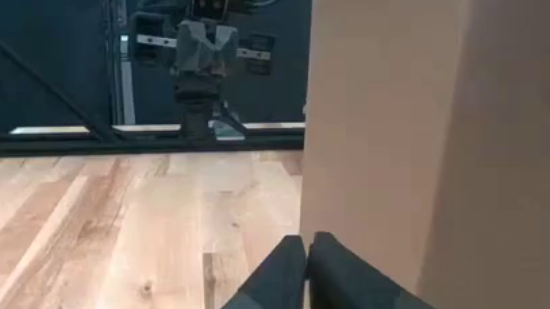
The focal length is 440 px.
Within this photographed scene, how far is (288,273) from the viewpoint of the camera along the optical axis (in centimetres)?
7.9

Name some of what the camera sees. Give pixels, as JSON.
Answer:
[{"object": "box", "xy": [503, 132]}]

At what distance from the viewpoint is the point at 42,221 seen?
487 millimetres

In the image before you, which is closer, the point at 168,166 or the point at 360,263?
the point at 360,263

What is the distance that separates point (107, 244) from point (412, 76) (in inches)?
15.24

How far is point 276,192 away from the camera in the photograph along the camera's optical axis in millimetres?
586

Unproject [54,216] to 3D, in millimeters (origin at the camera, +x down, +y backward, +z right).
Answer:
(73, -502, -260)

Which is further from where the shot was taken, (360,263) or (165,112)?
(165,112)

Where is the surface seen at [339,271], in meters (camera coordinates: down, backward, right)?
(0.022, -0.081, 0.012)

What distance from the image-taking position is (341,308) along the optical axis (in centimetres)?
7.5

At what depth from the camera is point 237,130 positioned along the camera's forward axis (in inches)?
30.16

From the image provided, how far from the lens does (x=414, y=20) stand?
0.482ft

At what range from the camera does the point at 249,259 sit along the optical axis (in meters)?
0.43

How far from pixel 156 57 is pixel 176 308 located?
330mm

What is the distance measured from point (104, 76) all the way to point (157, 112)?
0.11m

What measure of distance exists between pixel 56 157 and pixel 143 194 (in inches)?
9.02

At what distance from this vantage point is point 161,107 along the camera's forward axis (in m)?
0.80

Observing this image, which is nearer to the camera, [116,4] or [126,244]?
[126,244]
